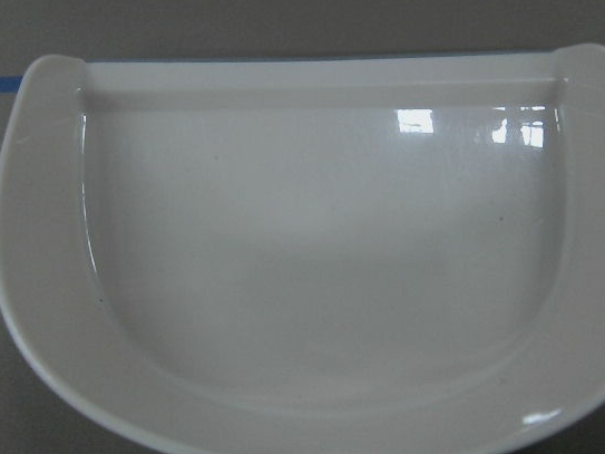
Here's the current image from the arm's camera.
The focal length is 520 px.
The point at (103, 364) is how far from the camera? Roughly is fine. Tell me briefly.
Close to 0.19 meters.

Estimate, in the real 3D scene, the distance from the point at (97, 302) to the point at (400, 383). Roughly is fine. Tell me briefly.
Straight line: 0.13 meters.

Which is farther from the spot the photo was taken from, the point at (168, 157) or the point at (400, 383)? Tell me briefly.
Farther: the point at (168, 157)

Work out how much farther the point at (535, 39) lies from the camera than the point at (97, 302) does. Roughly is fine. Tell me briefly.
0.03 meters behind.

For the point at (392, 316) and the point at (194, 20), which is farther from the camera? Tell me briefly.
The point at (194, 20), I'd say.

